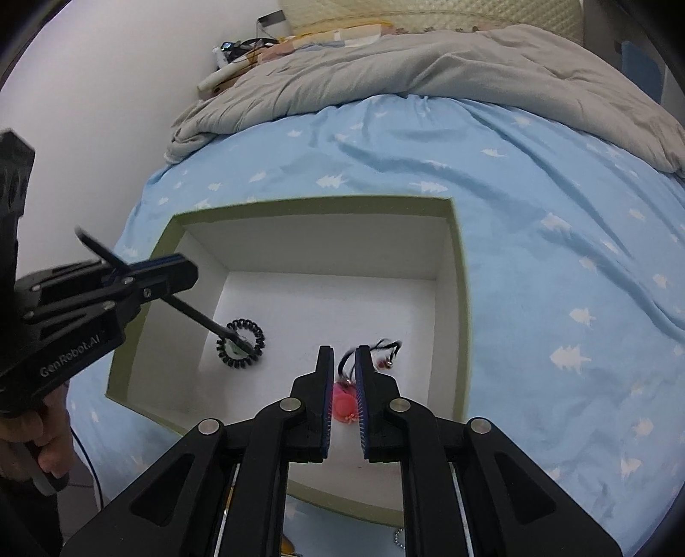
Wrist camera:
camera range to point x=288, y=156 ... 39.6 cm.
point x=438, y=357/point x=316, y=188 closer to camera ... Point x=438, y=357.
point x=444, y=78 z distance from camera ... 36.0 cm.
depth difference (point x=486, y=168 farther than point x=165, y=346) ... 7.2 cm.
